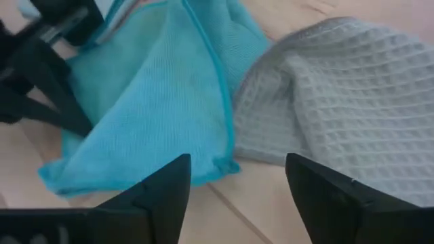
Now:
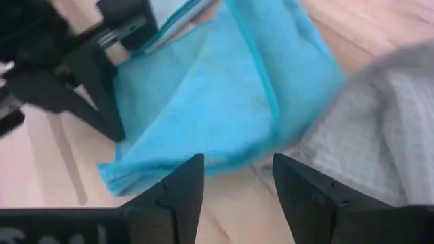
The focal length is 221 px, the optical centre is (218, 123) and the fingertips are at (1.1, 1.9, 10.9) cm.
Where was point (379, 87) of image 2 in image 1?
[282, 68]
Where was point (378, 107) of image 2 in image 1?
[287, 86]
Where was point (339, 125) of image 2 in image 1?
[253, 109]
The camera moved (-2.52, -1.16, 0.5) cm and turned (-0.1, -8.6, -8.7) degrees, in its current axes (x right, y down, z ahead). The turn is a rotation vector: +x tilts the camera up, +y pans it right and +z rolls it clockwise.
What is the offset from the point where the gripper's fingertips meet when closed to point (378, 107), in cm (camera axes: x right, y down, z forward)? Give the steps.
Match in image 1: (287, 86)
Lens distortion: small
Corrected for the turn = (287, 86) rotated by (0.1, 8.6, 8.7) degrees = (331, 97)
Parallax in x = 331 - 378 = -47 px
Pixels from centre = 331 - 218 = 113 px
Depth = (focal length · move right - pixels from centre · move ahead) / parallax = (221 · (-2.52) - 113 · 0.5) / (-47) = (-556.92 - 56.5) / (-47) = -613.42 / (-47) = 13.1 cm
Right of the camera = (x - centre x) · depth / focal length = (378 - 218) · 13.1 / 221 = 9.5 cm
Down from the camera = (y - centre y) · depth / focal length = (107 - 123) · 13.1 / 221 = -0.9 cm
Offset = (right, down, depth) - fingertips = (9.5, -0.9, 13.1) - (1.1, 1.9, 10.9) = (8.4, -2.8, 2.2) cm
Between the fingers? no
